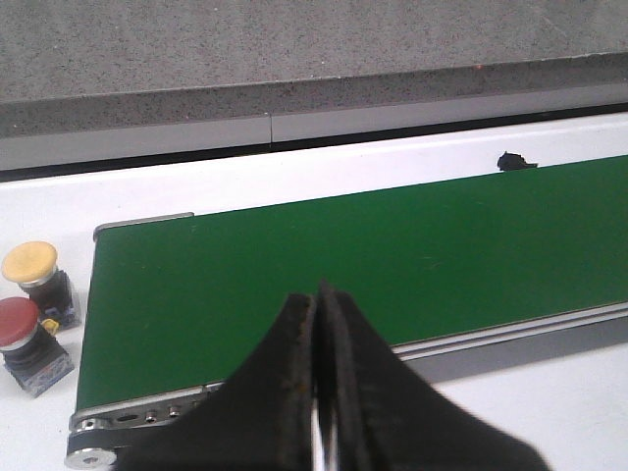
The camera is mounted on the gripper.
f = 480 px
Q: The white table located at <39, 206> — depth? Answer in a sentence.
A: The camera is separated from the white table located at <39, 206> by 0.498 m.
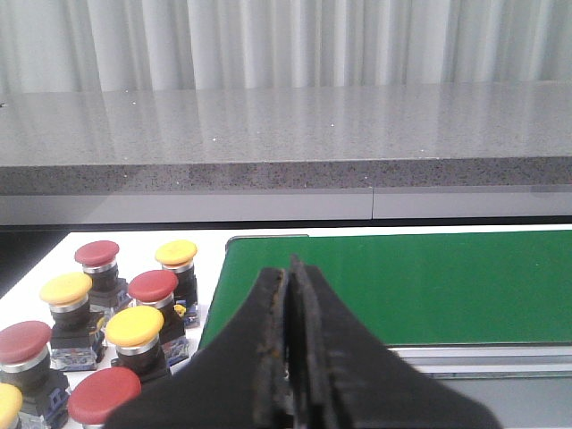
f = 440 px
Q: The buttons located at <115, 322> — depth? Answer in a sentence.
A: The camera is separated from the buttons located at <115, 322> by 0.303 m.
